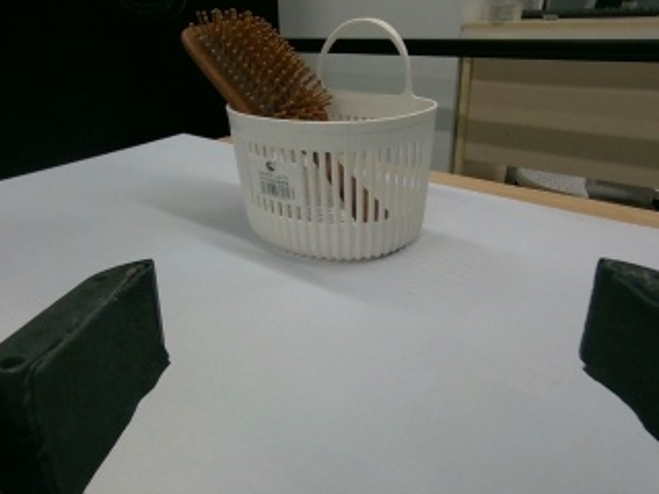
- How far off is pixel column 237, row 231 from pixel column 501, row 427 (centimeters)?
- Around 26 centimeters.
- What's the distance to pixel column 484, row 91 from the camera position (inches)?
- Depth: 54 inches.
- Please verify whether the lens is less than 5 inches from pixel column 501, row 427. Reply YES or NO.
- NO
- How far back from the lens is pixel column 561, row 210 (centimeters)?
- It's roughly 40 centimeters from the lens.
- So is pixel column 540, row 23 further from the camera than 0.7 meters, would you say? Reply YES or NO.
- YES
